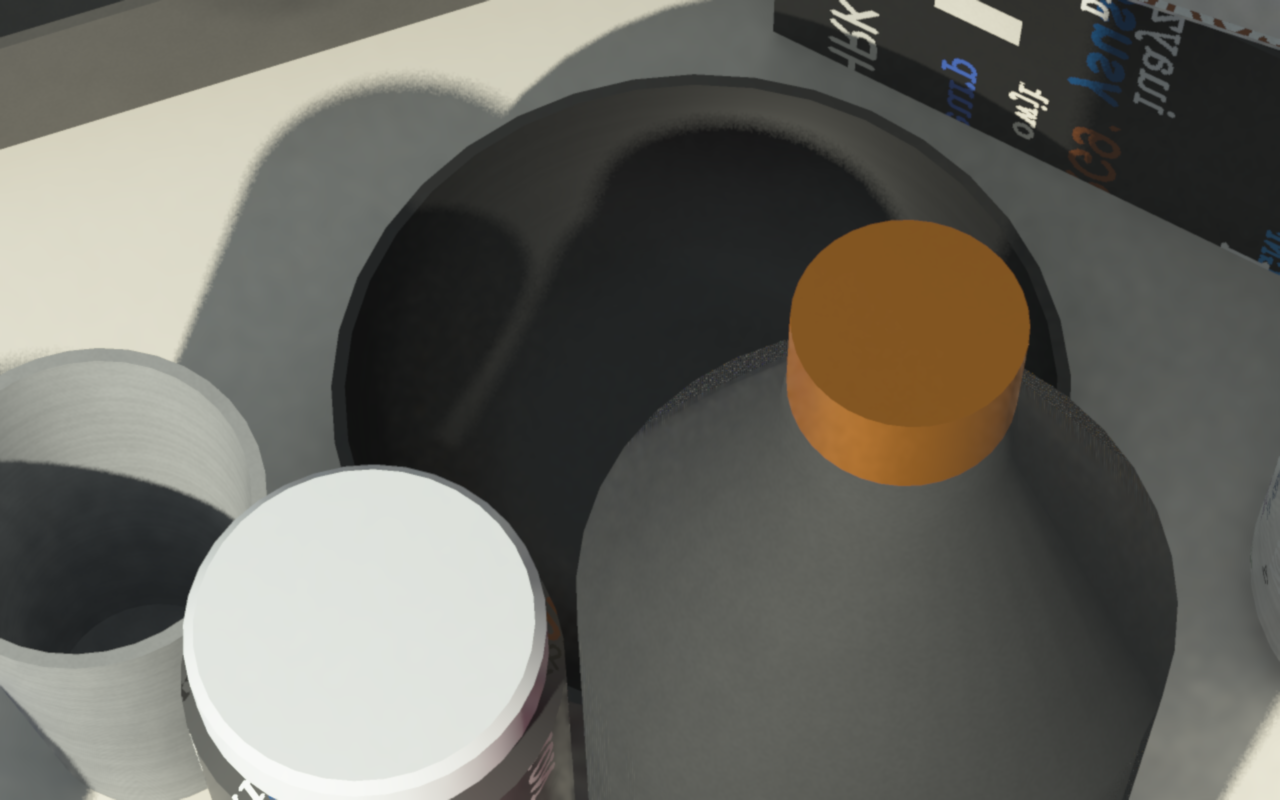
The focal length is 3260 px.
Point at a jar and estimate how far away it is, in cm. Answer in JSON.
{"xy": [375, 649], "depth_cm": 57.7}
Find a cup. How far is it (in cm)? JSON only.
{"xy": [112, 554], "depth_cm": 71.0}
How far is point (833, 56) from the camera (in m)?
0.800
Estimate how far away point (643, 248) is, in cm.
76.7
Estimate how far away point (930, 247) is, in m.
0.413
